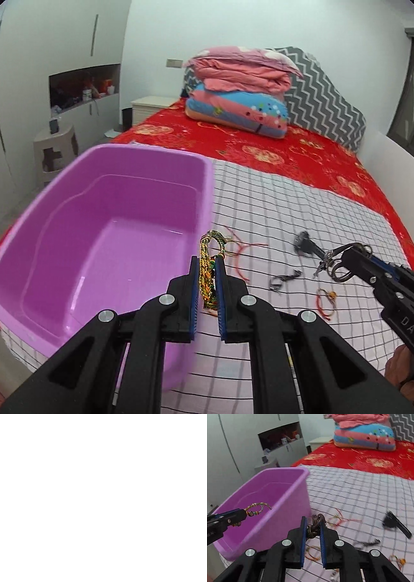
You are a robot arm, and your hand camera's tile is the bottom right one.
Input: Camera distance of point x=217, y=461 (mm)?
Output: 1103
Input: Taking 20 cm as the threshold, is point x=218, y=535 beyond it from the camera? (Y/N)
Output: N
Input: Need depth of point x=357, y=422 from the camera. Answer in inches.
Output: 33.4
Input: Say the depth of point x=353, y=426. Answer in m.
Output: 0.883
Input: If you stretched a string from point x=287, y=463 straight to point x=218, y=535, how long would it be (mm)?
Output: 2180
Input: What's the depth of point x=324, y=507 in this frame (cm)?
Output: 49.1
